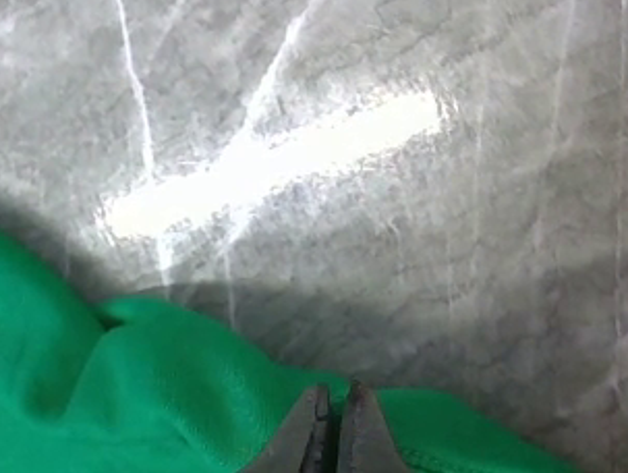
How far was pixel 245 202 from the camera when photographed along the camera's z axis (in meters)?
0.212

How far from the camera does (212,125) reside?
0.211m

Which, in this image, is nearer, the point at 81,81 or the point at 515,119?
the point at 515,119

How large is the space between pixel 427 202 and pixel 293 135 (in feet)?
0.122

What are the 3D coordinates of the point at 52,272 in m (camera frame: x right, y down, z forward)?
(-0.074, 0.011, 0.236)

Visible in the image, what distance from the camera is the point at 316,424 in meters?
0.121

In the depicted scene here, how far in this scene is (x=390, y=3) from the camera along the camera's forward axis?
0.188 metres

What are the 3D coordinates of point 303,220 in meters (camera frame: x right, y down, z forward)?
(-0.002, -0.004, 0.207)

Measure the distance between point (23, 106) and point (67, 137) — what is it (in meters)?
0.016

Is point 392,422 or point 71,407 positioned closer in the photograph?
point 392,422

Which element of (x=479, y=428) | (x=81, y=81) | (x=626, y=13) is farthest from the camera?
(x=81, y=81)

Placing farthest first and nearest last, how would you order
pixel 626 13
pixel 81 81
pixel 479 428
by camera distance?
1. pixel 81 81
2. pixel 479 428
3. pixel 626 13

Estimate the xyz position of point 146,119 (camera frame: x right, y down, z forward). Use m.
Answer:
(-0.043, -0.030, 0.218)

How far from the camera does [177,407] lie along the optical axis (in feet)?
0.690

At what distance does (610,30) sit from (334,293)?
0.089 m

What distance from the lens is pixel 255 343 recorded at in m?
0.219

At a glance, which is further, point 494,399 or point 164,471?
point 164,471

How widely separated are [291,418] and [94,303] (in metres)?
0.126

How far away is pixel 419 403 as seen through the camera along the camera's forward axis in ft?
0.636

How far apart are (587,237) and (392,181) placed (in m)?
0.047

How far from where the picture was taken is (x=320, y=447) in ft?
0.368

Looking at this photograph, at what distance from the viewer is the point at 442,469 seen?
0.615 ft

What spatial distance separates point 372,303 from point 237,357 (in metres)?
0.038
